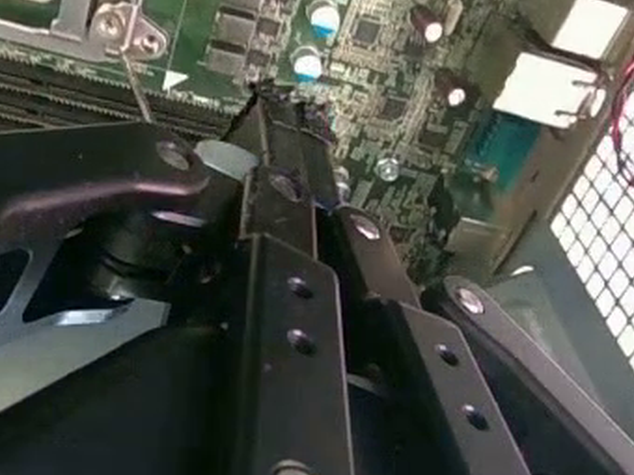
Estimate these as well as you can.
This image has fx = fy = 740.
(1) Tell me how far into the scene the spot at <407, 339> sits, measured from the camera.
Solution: Roughly 0.097 m
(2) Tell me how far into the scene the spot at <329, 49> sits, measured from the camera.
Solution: Roughly 0.213 m
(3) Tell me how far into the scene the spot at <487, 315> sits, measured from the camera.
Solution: Roughly 0.121 m
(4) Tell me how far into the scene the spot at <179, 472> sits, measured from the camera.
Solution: Roughly 0.069 m
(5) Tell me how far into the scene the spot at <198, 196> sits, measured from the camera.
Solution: Roughly 0.108 m
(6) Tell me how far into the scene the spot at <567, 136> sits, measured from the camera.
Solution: Roughly 0.208 m
